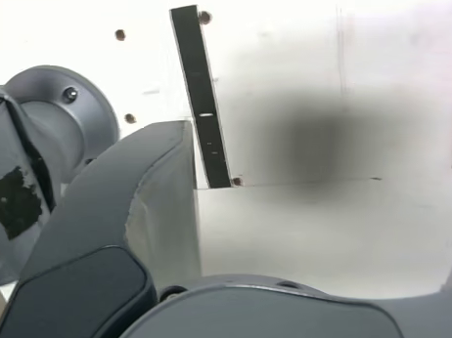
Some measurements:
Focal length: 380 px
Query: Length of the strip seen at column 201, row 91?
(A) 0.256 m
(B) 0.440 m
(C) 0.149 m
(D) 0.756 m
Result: C
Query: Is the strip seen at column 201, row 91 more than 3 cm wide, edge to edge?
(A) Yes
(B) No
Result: B
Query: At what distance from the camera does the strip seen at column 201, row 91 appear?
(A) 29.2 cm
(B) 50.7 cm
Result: A
